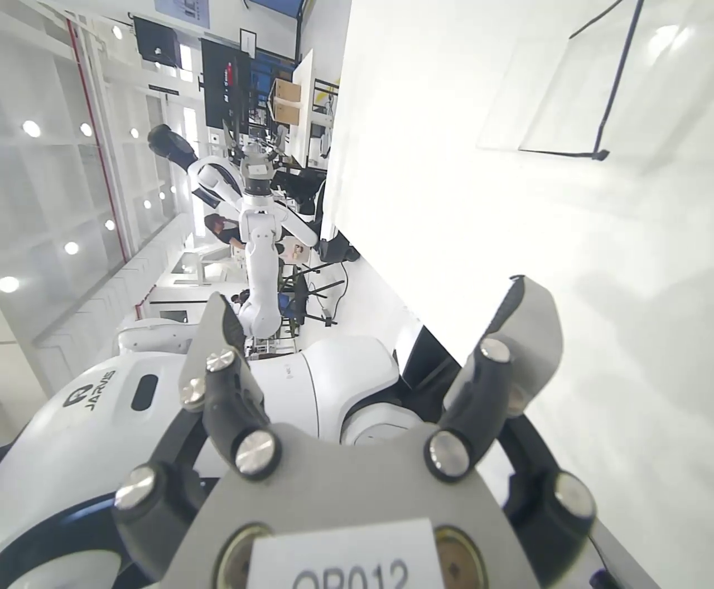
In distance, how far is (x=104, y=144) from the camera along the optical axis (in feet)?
13.445

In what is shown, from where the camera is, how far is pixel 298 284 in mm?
2897

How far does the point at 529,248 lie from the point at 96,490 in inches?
21.13

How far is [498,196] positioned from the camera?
0.229 meters

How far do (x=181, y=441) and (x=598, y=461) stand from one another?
0.229 meters

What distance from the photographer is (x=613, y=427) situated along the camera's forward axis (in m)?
0.151

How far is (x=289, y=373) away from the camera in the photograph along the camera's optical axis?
0.502 meters

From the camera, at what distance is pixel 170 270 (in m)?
5.300

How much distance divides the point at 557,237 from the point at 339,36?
3770 mm

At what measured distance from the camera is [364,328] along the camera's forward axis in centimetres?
225.3

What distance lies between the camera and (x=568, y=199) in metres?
0.179

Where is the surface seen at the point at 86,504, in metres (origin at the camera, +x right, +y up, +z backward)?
(-0.319, -0.257, -0.281)

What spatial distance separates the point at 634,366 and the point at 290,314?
9.397 feet

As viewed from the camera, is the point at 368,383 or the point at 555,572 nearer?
the point at 555,572

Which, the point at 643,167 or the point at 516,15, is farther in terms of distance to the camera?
the point at 516,15

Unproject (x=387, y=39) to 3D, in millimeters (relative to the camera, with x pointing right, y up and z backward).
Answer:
(46, 425, -435)

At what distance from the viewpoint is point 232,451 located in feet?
0.201

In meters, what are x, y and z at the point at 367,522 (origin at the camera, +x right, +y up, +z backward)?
(0.001, -0.046, -0.048)

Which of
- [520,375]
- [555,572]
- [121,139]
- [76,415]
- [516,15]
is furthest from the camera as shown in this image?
[121,139]

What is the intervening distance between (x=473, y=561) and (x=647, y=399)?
0.169 m

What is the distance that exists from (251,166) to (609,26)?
585 millimetres

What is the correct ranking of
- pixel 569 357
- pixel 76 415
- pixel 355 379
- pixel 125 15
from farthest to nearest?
pixel 125 15 → pixel 355 379 → pixel 76 415 → pixel 569 357

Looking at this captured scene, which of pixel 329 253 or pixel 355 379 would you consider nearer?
pixel 355 379
